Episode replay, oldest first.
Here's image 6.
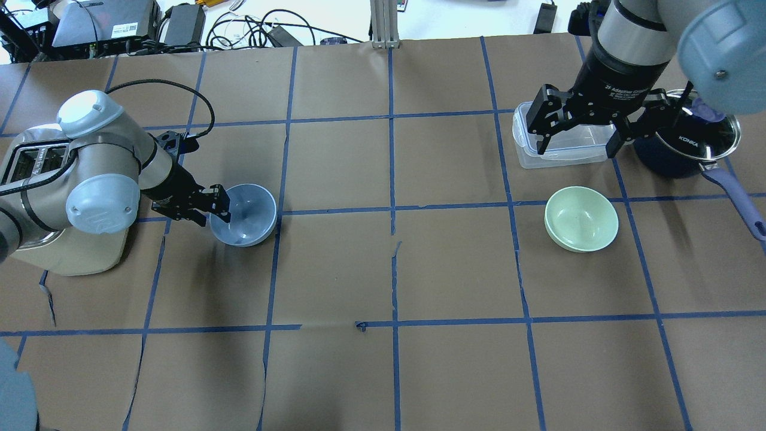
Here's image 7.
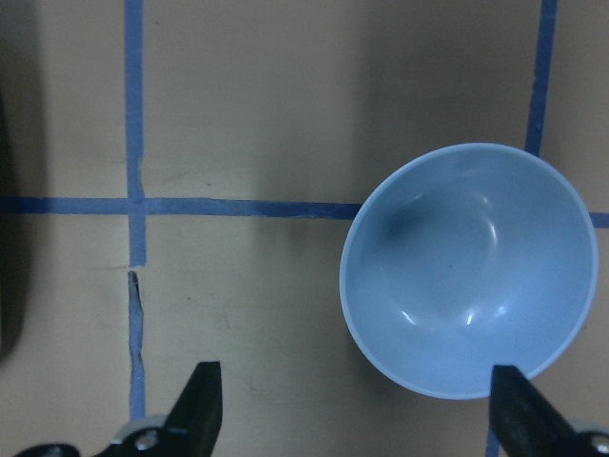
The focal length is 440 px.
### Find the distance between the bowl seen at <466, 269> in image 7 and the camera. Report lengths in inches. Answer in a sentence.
The camera is 9.7 inches from the bowl seen at <466, 269> in image 7.

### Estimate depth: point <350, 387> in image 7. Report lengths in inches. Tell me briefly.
Looks like 10.3 inches.

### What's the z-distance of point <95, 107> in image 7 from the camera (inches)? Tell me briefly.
8.9 inches from the camera.

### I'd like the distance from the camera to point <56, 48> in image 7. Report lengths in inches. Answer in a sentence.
I'd say 8.7 inches.

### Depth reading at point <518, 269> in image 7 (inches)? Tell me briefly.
9.3 inches.

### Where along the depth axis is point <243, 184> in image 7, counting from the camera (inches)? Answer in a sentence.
It's 9.3 inches away.

